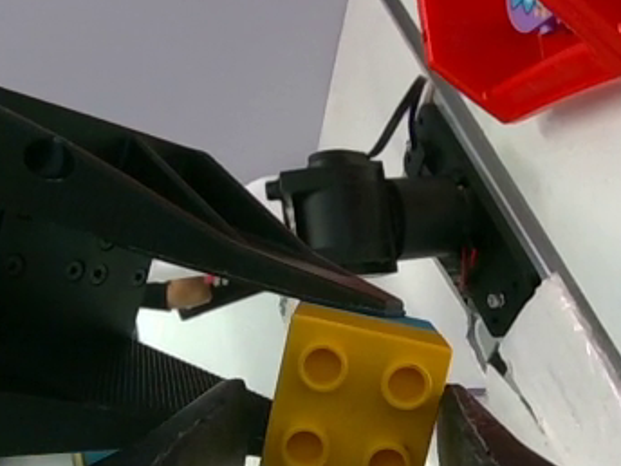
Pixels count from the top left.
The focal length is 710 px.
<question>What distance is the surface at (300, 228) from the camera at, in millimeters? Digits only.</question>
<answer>482</answer>
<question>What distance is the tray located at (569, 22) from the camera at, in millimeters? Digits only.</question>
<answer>328</answer>
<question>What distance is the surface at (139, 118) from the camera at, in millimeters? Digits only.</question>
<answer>785</answer>
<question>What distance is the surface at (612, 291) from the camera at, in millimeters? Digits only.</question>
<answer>401</answer>
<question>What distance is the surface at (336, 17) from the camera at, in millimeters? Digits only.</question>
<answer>755</answer>
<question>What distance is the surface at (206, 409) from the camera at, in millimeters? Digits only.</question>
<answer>122</answer>
